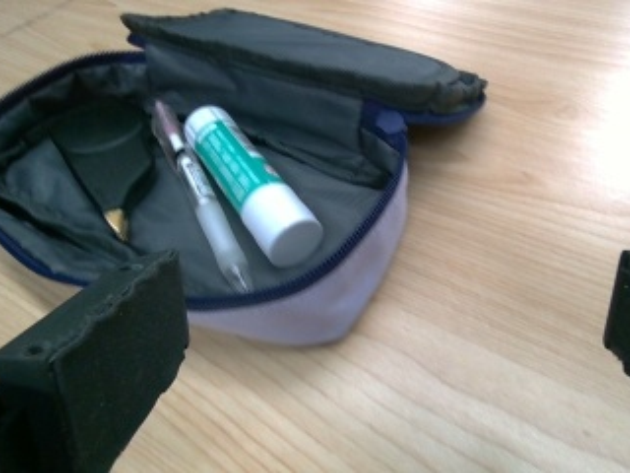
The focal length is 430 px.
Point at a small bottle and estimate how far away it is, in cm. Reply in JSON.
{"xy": [282, 225], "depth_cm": 16.9}
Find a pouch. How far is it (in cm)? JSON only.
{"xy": [323, 93], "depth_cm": 19.4}
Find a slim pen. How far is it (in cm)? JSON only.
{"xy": [231, 261], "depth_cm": 18.3}
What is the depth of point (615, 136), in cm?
22.1
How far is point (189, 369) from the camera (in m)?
0.170
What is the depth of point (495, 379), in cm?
15.6
